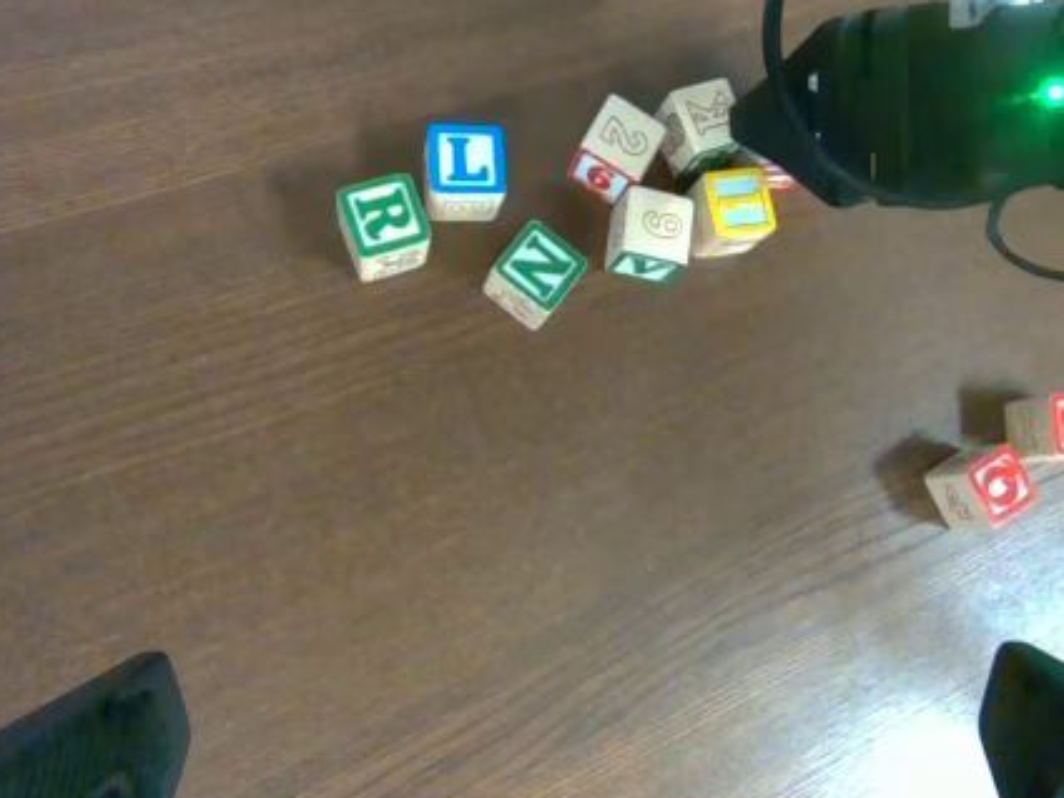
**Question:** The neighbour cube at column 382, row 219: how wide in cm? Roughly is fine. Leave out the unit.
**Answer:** 3

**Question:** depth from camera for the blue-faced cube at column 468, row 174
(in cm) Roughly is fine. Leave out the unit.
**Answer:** 33

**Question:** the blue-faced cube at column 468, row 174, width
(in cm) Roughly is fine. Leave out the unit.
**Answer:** 3

